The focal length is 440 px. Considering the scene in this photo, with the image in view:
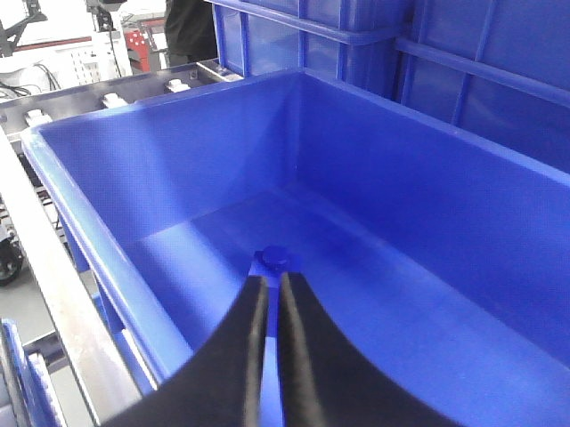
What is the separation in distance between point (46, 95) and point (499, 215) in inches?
34.18

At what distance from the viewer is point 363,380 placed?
0.236 feet

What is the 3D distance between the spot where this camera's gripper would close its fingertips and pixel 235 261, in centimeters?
40.4

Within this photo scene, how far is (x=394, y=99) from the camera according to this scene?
0.778 m

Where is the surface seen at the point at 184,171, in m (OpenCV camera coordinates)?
(-0.109, -0.029, 0.540)

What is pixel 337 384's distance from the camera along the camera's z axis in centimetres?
7.0

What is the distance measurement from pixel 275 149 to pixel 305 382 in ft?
1.809

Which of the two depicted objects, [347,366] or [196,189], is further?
[196,189]

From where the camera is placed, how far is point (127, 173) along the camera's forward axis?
495 mm

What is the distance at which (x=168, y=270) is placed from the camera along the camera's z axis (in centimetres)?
50.3

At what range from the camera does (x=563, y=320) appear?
0.397 m

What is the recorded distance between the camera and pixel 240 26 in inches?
37.11

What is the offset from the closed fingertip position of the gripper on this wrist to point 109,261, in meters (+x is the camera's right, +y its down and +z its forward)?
(-0.103, 0.011, 0.156)

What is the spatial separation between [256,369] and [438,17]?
2.243ft

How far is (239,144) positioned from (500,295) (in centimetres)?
34.2

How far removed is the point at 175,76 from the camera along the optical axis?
97.3cm

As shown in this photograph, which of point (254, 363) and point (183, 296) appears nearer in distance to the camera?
point (254, 363)

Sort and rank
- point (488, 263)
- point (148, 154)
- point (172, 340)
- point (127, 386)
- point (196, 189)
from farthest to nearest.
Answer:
1. point (196, 189)
2. point (148, 154)
3. point (488, 263)
4. point (127, 386)
5. point (172, 340)

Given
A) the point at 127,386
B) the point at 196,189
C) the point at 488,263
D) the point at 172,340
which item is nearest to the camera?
the point at 172,340

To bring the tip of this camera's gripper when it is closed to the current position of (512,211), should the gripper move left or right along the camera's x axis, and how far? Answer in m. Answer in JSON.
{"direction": "right", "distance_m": 0.215}

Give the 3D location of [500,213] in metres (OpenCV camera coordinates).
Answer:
(0.210, 0.017, 0.412)

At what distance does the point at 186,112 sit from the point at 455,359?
375mm

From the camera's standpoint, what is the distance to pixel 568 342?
1.305 feet

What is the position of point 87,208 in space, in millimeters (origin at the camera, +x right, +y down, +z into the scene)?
(-136, 10, 323)

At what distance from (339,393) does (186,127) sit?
0.472 meters

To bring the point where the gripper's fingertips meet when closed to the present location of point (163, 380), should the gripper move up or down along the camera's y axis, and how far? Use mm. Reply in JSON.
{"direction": "down", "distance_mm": 58}

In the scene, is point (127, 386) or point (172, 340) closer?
point (172, 340)
